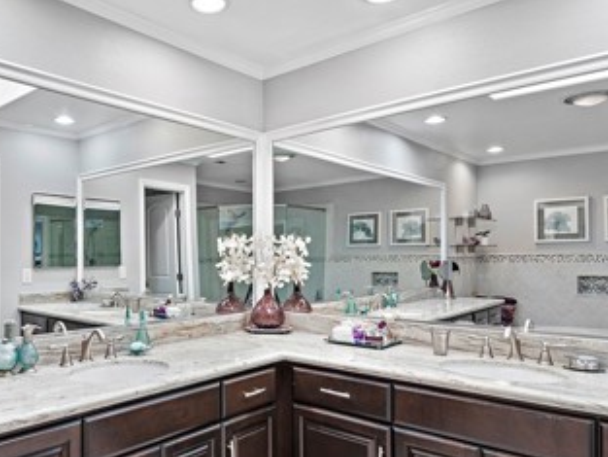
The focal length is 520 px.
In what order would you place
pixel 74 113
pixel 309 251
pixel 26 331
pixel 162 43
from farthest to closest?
pixel 309 251 → pixel 162 43 → pixel 74 113 → pixel 26 331

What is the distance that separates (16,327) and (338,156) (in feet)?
6.31

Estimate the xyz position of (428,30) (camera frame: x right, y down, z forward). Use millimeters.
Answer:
(550, -933, 2684)

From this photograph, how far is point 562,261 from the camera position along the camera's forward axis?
2.47 meters

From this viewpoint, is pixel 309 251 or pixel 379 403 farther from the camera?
pixel 309 251

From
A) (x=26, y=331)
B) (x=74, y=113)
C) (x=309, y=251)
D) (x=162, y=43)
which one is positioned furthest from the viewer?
(x=309, y=251)

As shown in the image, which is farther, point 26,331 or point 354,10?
point 354,10

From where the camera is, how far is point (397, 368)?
213 centimetres

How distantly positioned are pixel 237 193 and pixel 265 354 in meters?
1.12

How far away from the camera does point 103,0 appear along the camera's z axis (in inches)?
88.1

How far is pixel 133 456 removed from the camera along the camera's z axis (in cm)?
166

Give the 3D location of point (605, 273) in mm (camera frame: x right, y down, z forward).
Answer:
(1183, 194, 2388)

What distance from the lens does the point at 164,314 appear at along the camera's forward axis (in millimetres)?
2664

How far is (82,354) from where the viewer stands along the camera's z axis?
210cm

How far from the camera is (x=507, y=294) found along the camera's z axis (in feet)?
8.44

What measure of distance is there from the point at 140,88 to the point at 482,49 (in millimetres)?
1571

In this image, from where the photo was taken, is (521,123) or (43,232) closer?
(43,232)

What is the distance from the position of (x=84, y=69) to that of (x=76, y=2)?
0.90ft

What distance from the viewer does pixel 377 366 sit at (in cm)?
216

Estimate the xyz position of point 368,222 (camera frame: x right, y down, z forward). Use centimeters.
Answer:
(32, -2, 301)

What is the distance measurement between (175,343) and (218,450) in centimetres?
74

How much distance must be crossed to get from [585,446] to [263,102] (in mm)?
2357

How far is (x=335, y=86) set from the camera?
2.96 metres
